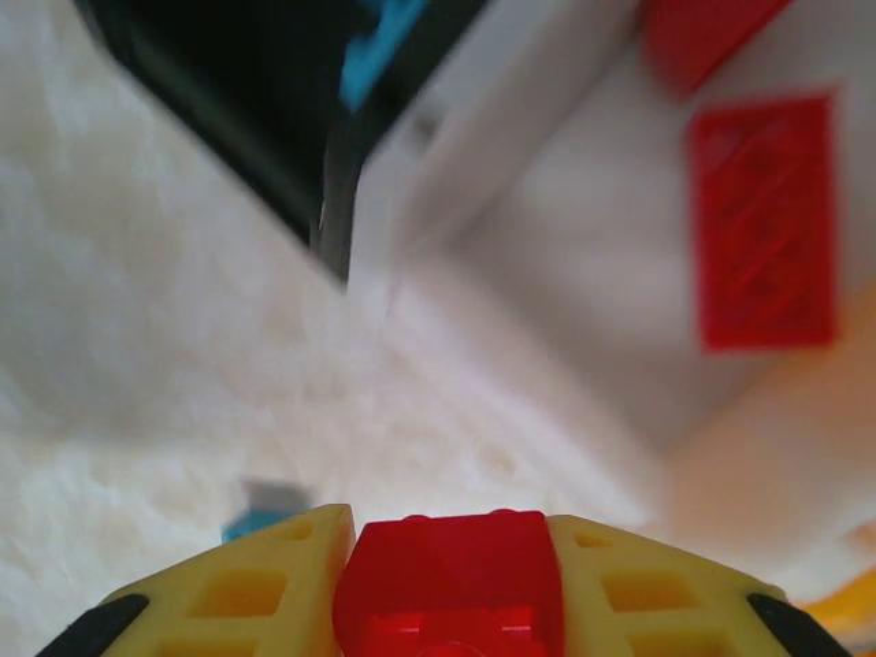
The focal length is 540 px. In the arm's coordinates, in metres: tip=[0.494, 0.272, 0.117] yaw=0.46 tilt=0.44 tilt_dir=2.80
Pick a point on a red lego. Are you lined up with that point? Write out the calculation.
Red lego: at (449, 582)
Spot straight below the gripper: (441, 537)
Gap right in the picture: about 0.007 m
Gap up in the picture: about 0.005 m (measured parallel to the ground, though from here the point appears below the landing spot)
Picture right, in the arm's axes = (cos(yaw), sin(yaw)) = (cos(0.46), sin(0.46)) = (0.896, 0.444)
Picture up, in the arm's axes = (-sin(yaw), cos(yaw)) = (-0.444, 0.896)
Move = gap right * picture right + gap up * picture up = 0.007 * (0.896, 0.444) + 0.005 * (-0.444, 0.896) = (0.004, 0.008) m
Goal = tip + move = (0.494, 0.272) + (0.004, 0.008) = (0.498, 0.280) m
Length of the move = sqrt(0.004^2 + 0.008^2) = 0.009 m
Lined up (within 0.02 m)? 0.009 < 0.02, so yes
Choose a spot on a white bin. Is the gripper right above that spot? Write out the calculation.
White bin: at (548, 288)
Spot straight below the gripper: (441, 537)
Gap right in the picture: about 0.006 m
Gap up in the picture: about 0.039 m
Picture right, in the arm's axes = (cos(yaw), sin(yaw)) = (cos(0.46), sin(0.46)) = (0.896, 0.444)
Picture up, in the arm's axes = (-sin(yaw), cos(yaw)) = (-0.444, 0.896)
Move = gap right * picture right + gap up * picture up = 0.006 * (0.896, 0.444) + 0.039 * (-0.444, 0.896) = (-0.012, 0.038) m
Goal = tip + move = (0.494, 0.272) + (-0.012, 0.038) = (0.482, 0.310) m
Length of the move = sqrt((-0.012)^2 + 0.038^2) = 0.040 m
Lined up (within 0.02 m)? 0.040 >= 0.02, so no
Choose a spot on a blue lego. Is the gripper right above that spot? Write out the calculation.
Blue lego: at (383, 41)
Spot straight below the gripper: (441, 537)
Gap right in the picture: about -0.040 m
Gap up in the picture: about 0.111 m
Picture right, in the arm's axes = (cos(yaw), sin(yaw)) = (cos(0.46), sin(0.46)) = (0.896, 0.444)
Picture up, in the arm's axes = (-sin(yaw), cos(yaw)) = (-0.444, 0.896)
Move = gap right * picture right + gap up * picture up = -0.040 * (0.896, 0.444) + 0.111 * (-0.444, 0.896) = (-0.085, 0.082) m
Goal = tip + move = (0.494, 0.272) + (-0.085, 0.082) = (0.409, 0.354) m
Length of the move = sqrt((-0.085)^2 + 0.082^2) = 0.118 m
Lined up (within 0.02 m)? 0.118 >= 0.02, so no
